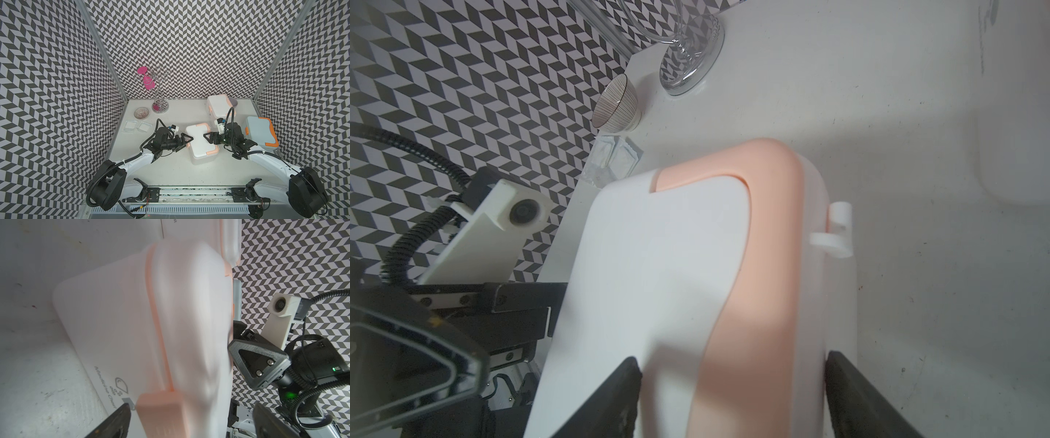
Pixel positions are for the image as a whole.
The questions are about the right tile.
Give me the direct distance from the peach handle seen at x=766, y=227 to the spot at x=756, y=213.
0.7 centimetres
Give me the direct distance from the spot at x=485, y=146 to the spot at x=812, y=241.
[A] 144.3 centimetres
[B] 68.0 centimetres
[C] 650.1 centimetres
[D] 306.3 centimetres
B
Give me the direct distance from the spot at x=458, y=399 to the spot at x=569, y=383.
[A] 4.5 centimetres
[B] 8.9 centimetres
A
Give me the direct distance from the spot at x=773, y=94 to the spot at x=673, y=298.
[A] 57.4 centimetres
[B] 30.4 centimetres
B
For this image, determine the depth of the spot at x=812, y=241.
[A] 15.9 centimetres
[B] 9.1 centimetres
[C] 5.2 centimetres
B
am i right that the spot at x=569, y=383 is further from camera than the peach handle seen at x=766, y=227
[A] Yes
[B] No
A
